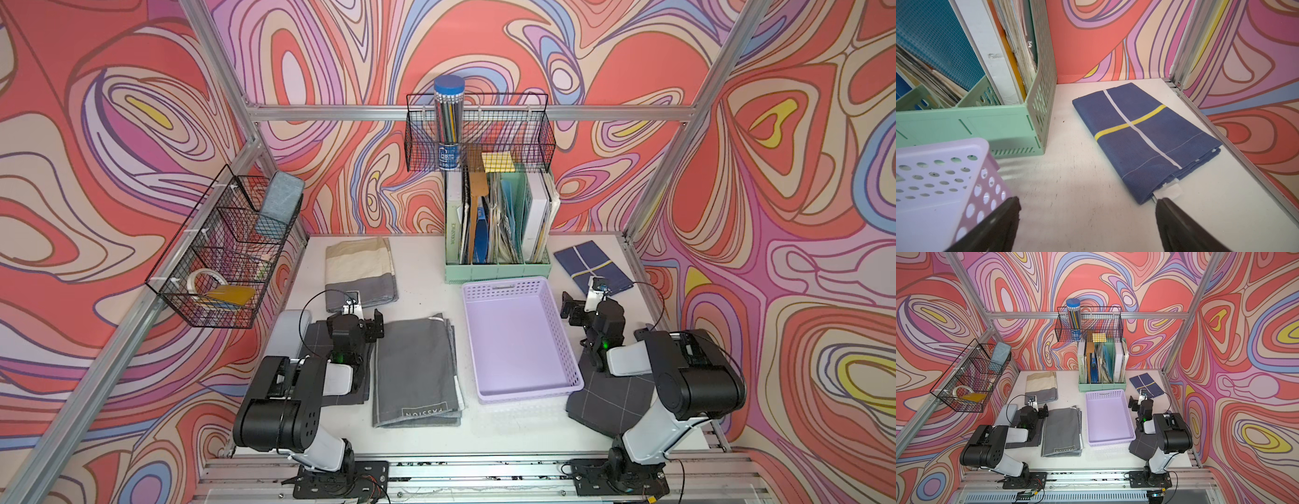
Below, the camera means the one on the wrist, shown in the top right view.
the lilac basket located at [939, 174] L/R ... left
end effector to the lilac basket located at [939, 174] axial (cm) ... 5.4
